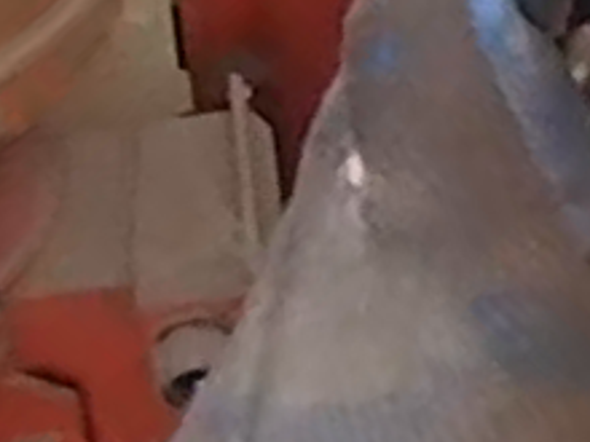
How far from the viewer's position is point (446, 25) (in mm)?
181

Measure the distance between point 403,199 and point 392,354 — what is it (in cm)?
1.9

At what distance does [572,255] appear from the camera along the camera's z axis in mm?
176

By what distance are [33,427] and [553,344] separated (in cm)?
61.5

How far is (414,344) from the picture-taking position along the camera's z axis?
7.04 inches

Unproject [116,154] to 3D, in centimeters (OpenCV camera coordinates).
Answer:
(-8.7, -3.3, 77.1)

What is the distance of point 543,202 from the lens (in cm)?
17.6

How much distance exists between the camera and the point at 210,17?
1.153 m

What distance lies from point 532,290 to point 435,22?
0.035 m

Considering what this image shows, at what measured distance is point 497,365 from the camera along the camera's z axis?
6.79 inches

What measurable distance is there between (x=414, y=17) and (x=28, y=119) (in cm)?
46.0

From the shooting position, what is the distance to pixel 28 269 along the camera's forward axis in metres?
0.717

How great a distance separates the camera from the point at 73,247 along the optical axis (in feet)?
2.398

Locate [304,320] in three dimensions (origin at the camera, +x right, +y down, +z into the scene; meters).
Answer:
(0.001, 0.013, 0.195)

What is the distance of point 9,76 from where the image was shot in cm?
62.0

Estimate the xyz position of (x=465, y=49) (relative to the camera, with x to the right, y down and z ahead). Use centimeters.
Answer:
(2.0, -2.1, 18.0)
